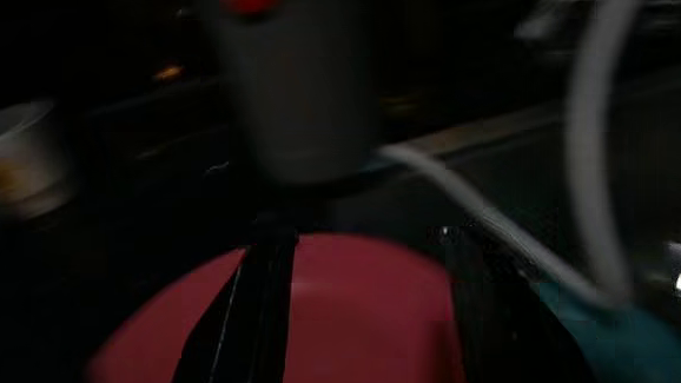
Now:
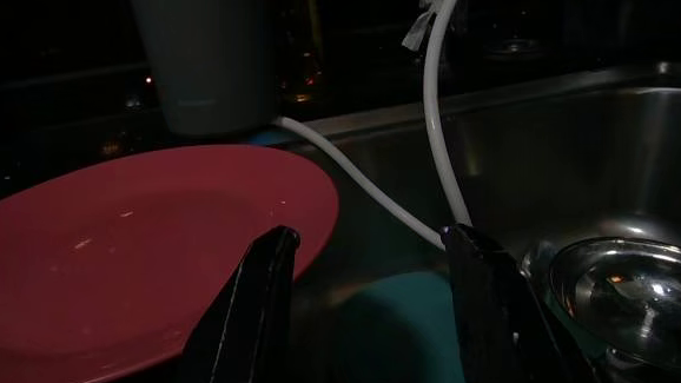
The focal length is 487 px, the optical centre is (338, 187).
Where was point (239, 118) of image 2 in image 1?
[347, 158]
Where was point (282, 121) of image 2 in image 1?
[386, 151]
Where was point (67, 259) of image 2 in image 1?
out of view
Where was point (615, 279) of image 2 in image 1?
out of view
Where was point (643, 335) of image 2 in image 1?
out of view
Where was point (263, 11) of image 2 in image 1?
[369, 35]
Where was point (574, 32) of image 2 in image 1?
out of view
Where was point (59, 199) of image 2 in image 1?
[187, 307]
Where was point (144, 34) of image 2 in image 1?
[238, 78]
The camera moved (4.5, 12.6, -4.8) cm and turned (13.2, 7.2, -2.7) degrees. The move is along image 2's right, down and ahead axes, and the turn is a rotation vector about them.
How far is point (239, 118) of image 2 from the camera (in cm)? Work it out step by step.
Match in image 1: (347, 158)
Lens distortion: small
Corrected for the turn = (347, 158) rotated by (-13.2, -7.2, 2.7) degrees = (284, 270)
Shift in y = 270 - 118 = 152 px
Pixels from centre = 270 - 187 = 83 px
Depth = (focal length * move down - pixels from centre * move ahead) / shift = (487 * 12.6 - 83 * (-4.8)) / 152 = (6136.2 - (-398.4)) / 152 = 6534.6 / 152 = 43.0 cm
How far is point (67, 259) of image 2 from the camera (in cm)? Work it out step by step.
Match in image 1: out of view, so can't triangulate
Depth by eye ~ 27.2 cm
